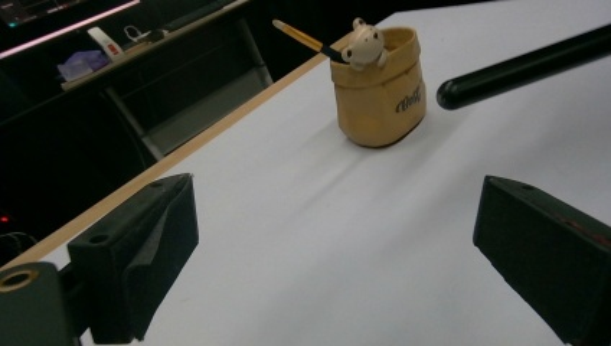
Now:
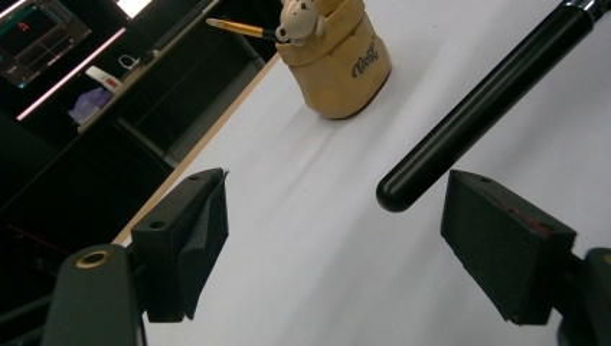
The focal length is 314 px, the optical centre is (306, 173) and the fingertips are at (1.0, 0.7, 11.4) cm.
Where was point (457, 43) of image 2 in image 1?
[492, 108]
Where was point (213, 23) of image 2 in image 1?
[279, 26]
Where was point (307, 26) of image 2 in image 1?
[372, 54]
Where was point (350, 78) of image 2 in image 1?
[393, 112]
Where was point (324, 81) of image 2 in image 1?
[369, 108]
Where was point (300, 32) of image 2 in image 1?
[364, 58]
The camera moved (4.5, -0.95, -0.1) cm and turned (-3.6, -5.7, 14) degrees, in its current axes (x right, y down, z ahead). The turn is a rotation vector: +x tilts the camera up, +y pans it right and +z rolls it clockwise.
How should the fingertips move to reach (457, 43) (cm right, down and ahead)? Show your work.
Same point in image 1: (492, 108)
Lens distortion: small
Without the rotation = (492, 108) rotated by (3.6, 5.7, -14) degrees = (515, 31)
Parallax in x = 515 - 457 = 58 px
Pixels from centre = 515 - 306 = 209 px
Depth = (focal length * move right - pixels from centre * move ahead) / parallax = (314 * 4.5 - 209 * (-0.1)) / 58 = (1413 - (-20.9)) / 58 = 1433.9 / 58 = 24.7 cm
Right of the camera = (x - centre x) * depth / focal length = (457 - 306) * 24.7 / 314 = 11.9 cm
Down from the camera = (y - centre y) * depth / focal length = (43 - 173) * 24.7 / 314 = -10.2 cm
From the fingertips = (right, down, depth) - fingertips = (11.9, -10.2, 24.7) - (1.0, 0.7, 11.4) = (10.9, -10.9, 13.3) cm
Between the fingers? no
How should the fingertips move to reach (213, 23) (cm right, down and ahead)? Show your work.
Same point in image 1: (279, 26)
Lens distortion: small
Without the rotation = (279, 26) rotated by (3.6, 5.7, -14) degrees = (272, 10)
Parallax in x = 272 - 213 = 59 px
Pixels from centre = 272 - 306 = -34 px
Depth = (focal length * move right - pixels from centre * move ahead) / parallax = (314 * 4.5 - (-34) * (-0.1)) / 59 = (1413 - 3.4) / 59 = 1409.6 / 59 = 23.9 cm
Right of the camera = (x - centre x) * depth / focal length = (213 - 306) * 23.9 / 314 = -7.1 cm
Down from the camera = (y - centre y) * depth / focal length = (23 - 173) * 23.9 / 314 = -11.4 cm
From the fingertips = (right, down, depth) - fingertips = (-7.1, -11.4, 23.9) - (1.0, 0.7, 11.4) = (-8.1, -12.1, 12.5) cm
Between the fingers? no
